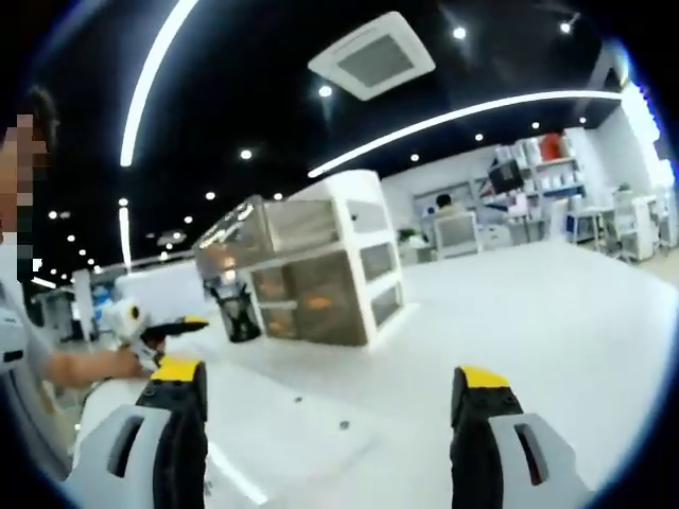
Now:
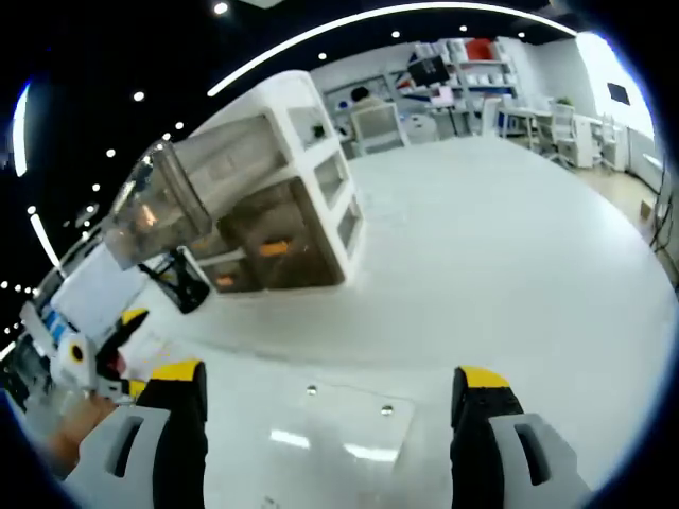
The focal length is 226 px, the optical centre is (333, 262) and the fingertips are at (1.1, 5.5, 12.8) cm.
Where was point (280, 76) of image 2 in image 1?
[347, 173]
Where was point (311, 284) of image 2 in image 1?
[341, 343]
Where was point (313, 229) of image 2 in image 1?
[349, 295]
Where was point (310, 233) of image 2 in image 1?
[347, 298]
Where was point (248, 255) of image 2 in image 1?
[298, 307]
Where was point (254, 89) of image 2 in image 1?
[326, 179]
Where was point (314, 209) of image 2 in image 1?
[352, 279]
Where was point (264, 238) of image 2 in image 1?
[312, 295]
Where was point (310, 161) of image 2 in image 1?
[359, 242]
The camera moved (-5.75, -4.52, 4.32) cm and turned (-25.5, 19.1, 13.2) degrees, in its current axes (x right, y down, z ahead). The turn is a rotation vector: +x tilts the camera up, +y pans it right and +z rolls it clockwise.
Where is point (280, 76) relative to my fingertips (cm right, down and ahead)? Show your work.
Same point in image 1: (347, 173)
Lens distortion: too large to triangulate
Depth by eye ≈ 16.7 cm
Right of the camera ≈ -5.4 cm
Down from the camera ≈ -19.0 cm
From the fingertips = (right, down, depth) - fingertips = (-5.4, -19.0, 16.7) - (1.1, 5.5, 12.8) = (-6.5, -24.5, 3.9) cm
Between the fingers? no
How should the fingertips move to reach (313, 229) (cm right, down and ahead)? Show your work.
Same point in image 1: (349, 295)
Lens distortion: small
Corrected for the turn = (349, 295) rotated by (25.5, -19.1, -13.2) degrees = (266, 196)
Disparity in x = 266 - 313 = -47 px
Pixels from centre = 266 - 333 = -67 px
Depth = (focal length * move right - pixels from centre * move ahead) / disparity = (226 * (-5.75) - (-67) * 4.32) / (-47) = (-1299.5 - (-289.44)) / (-47) = -1010.06 / (-47) = 21.5 cm
Right of the camera = (x - centre x) * depth / focal length = (313 - 333) * 21.5 / 226 = -1.9 cm
Down from the camera = (y - centre y) * depth / focal length = (229 - 262) * 21.5 / 226 = -3.1 cm
From the fingertips = (right, down, depth) - fingertips = (-1.9, -3.1, 21.5) - (1.1, 5.5, 12.8) = (-3.0, -8.6, 8.7) cm
Between the fingers? no
